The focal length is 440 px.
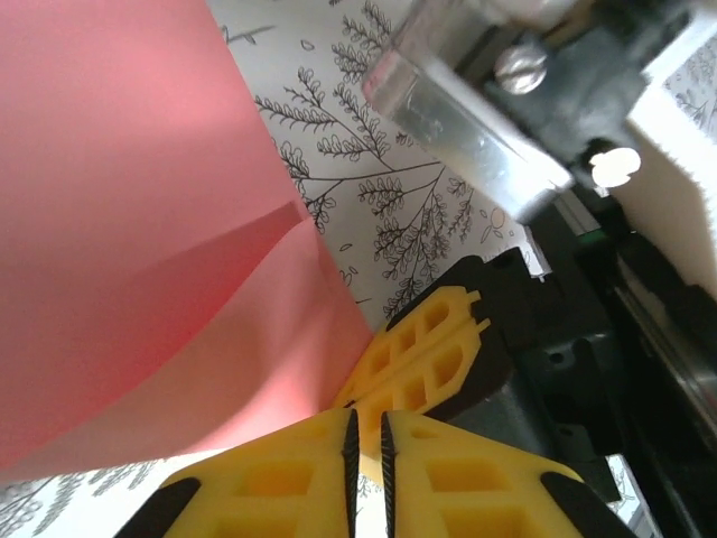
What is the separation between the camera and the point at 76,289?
0.317ft

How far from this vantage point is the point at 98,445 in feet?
0.319

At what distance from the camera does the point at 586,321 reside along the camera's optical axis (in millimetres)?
87

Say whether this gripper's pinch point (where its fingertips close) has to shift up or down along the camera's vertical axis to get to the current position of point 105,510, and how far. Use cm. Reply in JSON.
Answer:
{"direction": "down", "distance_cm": 2.3}

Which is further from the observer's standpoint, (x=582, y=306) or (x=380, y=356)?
(x=380, y=356)

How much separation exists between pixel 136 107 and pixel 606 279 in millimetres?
117

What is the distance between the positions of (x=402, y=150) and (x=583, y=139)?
0.093 meters

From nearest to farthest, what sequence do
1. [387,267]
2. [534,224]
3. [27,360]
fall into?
[27,360] → [534,224] → [387,267]

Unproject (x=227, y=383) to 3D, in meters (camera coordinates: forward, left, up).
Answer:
(0.115, 0.035, -0.030)

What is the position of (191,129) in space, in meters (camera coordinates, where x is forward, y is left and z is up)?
(0.109, 0.043, 0.035)

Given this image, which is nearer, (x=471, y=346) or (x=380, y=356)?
(x=471, y=346)

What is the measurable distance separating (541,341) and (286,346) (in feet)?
0.225

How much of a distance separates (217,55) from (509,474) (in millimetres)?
114

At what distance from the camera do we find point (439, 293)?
0.421ft

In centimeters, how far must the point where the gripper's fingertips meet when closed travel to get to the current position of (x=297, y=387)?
4.0

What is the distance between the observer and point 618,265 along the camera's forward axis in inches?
3.93

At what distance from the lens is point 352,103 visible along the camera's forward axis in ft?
0.450

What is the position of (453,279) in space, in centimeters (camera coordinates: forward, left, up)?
(12.8, -2.7, -0.3)

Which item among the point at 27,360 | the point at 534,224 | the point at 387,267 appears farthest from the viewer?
the point at 387,267

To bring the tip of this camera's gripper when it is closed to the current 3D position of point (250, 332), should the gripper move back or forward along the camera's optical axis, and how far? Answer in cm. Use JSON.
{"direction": "forward", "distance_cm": 2.5}

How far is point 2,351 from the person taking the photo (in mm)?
88

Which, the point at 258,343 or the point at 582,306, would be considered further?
the point at 258,343

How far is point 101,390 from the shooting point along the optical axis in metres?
0.096

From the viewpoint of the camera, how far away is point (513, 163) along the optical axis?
68 millimetres

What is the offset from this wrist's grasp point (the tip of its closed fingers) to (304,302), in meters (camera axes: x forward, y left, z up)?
(0.034, 0.019, 0.025)

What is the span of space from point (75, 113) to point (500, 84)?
0.090m
